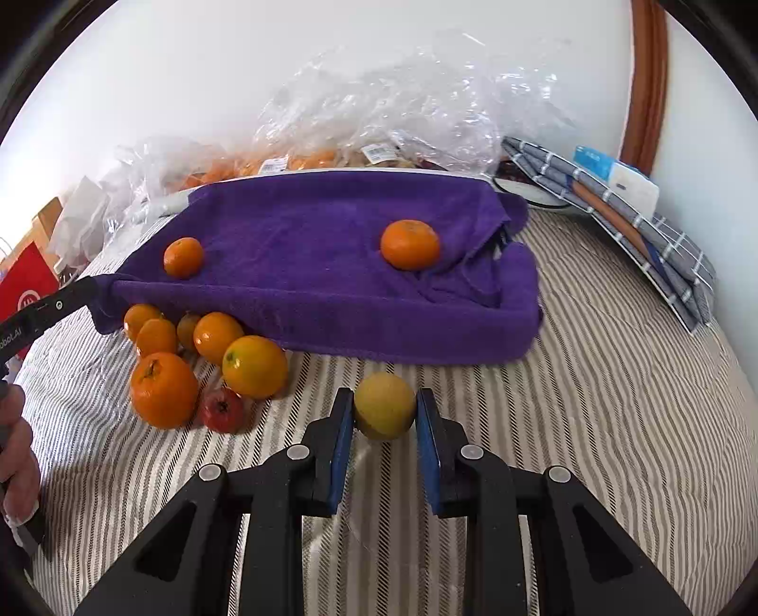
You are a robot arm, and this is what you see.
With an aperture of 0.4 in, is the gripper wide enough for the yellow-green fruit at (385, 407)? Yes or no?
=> No
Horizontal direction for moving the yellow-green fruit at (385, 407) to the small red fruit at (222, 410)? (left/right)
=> Left
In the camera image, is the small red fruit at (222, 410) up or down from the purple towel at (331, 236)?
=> Down
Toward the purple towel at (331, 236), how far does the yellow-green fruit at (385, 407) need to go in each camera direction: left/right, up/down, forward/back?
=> 1.8 in left / 4.1 in up / 5.7 in forward
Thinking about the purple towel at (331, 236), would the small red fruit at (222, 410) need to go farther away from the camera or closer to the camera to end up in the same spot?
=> Farther
